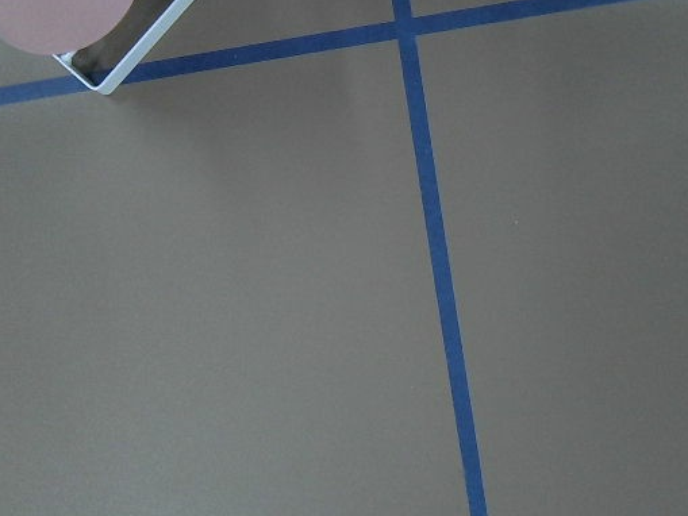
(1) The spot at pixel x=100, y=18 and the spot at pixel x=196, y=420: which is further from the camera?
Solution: The spot at pixel x=196, y=420
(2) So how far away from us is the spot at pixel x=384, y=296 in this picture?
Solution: About 0.359 meters
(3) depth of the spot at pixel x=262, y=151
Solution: About 0.358 meters
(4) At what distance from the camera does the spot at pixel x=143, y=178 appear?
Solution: About 0.363 meters
